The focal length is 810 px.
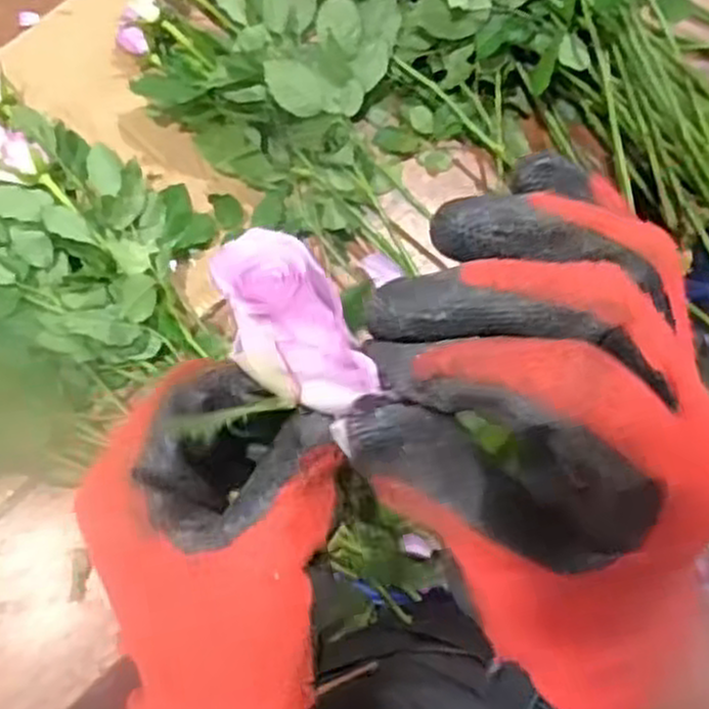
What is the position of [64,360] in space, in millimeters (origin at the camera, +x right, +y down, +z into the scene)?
(-220, 5, 602)

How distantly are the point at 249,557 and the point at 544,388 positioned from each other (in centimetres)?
9.2

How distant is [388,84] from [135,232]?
264 mm

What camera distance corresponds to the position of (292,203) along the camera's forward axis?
0.686m

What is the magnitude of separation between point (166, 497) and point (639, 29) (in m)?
0.611

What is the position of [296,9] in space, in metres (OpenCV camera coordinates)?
(-0.052, -0.306, 0.724)

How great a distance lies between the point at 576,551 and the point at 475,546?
2.5cm

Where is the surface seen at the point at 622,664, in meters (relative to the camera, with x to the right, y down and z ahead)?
(0.075, 0.088, 0.236)

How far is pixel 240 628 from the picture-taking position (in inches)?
8.54

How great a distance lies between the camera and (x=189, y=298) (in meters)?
0.669

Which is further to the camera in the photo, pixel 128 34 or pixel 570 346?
pixel 128 34

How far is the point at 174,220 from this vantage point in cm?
67.0

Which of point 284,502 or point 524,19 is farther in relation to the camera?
point 524,19

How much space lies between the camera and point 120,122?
70.3 centimetres

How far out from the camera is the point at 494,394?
18.2 cm

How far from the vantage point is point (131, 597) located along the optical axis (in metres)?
0.224

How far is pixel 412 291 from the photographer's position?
7.64 inches

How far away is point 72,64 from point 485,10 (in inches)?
14.33

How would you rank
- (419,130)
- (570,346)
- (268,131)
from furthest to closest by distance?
(419,130), (268,131), (570,346)

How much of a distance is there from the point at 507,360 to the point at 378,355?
3.3cm

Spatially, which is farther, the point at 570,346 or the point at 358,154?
the point at 358,154

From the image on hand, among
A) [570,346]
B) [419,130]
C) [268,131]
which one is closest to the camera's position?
[570,346]

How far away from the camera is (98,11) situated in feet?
2.430
